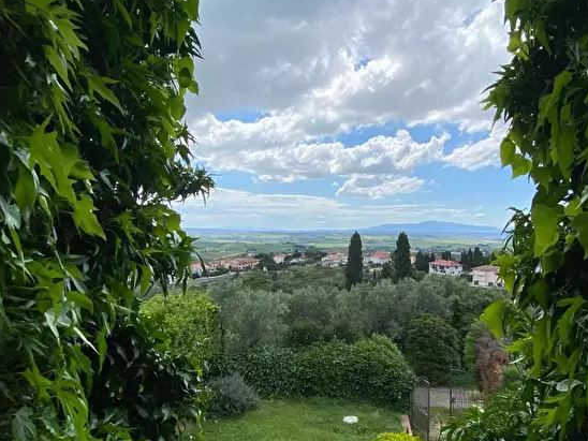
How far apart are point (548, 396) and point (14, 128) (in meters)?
1.23

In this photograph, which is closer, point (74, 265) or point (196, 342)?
point (74, 265)

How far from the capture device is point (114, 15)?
1331 mm

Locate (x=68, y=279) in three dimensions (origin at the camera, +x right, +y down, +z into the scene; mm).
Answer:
(-494, 137, 1054)

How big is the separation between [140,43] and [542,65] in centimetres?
117

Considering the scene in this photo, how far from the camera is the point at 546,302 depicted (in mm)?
864

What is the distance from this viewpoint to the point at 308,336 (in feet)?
33.5

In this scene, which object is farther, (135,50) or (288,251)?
(288,251)

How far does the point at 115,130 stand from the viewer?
4.27ft

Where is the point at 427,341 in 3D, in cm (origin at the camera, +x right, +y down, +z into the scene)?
(306, 276, 935)

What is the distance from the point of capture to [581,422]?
0.74 meters

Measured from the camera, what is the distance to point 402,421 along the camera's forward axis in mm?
7727

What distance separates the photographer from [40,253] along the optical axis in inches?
38.3

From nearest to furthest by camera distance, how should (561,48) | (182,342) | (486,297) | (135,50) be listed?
(561,48)
(135,50)
(182,342)
(486,297)

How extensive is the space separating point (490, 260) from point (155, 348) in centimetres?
113

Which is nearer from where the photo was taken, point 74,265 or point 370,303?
point 74,265

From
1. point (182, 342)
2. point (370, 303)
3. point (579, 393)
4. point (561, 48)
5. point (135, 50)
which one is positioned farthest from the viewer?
point (370, 303)

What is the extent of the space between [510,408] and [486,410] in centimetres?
13

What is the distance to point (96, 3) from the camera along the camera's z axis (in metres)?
1.30

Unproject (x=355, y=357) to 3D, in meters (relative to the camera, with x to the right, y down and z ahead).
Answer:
(1.41, 3.06, 9.36)

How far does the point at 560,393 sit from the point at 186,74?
1468 mm

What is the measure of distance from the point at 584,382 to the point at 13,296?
3.55 ft

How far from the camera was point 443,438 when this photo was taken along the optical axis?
1.64 m
